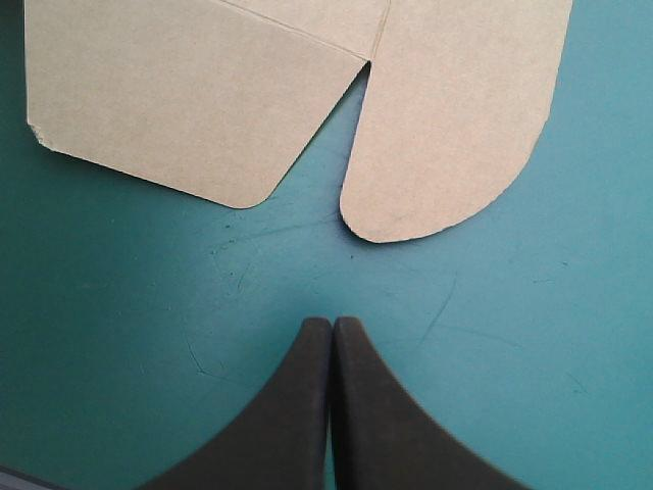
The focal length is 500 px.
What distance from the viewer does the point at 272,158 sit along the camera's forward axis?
0.828 feet

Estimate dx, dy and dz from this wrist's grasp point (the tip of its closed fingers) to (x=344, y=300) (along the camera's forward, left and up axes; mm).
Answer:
(135, -8, -8)

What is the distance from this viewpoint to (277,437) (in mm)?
71

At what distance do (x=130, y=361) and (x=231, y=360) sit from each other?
0.161ft

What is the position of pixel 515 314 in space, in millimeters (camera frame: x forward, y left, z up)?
(261, -98, -48)

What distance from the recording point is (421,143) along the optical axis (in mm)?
255

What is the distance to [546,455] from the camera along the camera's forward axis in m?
0.253

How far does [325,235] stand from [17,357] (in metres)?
0.161

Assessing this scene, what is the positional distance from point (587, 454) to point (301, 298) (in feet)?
0.533

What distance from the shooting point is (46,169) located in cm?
25.7

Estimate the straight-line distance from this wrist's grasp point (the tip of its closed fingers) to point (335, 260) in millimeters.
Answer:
137

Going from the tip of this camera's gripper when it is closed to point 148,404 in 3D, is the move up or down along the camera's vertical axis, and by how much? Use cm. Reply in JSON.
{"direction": "down", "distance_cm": 5.7}

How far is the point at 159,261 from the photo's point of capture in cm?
25.5

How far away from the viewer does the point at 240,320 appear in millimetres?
255

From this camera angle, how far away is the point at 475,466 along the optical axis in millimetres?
65

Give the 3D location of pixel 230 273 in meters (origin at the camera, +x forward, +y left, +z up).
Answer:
(0.257, 0.049, -0.026)

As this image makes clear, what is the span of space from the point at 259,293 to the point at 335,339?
0.156 metres

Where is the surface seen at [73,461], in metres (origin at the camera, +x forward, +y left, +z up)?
(0.242, 0.120, -0.115)

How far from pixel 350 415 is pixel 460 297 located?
0.192m

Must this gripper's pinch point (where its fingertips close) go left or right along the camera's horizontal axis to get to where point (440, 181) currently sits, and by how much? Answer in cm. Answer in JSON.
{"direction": "right", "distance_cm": 5.6}

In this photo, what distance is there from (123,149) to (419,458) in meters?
0.220

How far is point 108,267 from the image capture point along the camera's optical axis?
0.254 m
